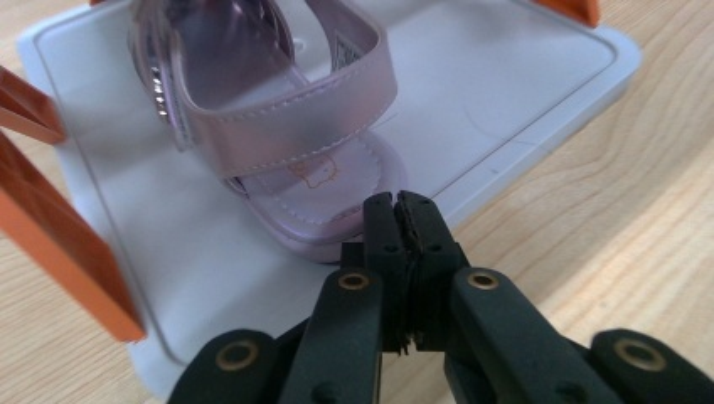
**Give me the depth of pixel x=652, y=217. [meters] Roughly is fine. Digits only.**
0.13

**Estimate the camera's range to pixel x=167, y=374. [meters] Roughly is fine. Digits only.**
0.11

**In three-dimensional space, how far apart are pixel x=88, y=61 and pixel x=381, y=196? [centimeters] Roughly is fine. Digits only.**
20

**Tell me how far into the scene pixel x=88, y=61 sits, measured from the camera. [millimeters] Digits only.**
202

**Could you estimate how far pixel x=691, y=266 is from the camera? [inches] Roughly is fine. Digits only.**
5

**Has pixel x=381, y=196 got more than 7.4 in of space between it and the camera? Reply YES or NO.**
NO

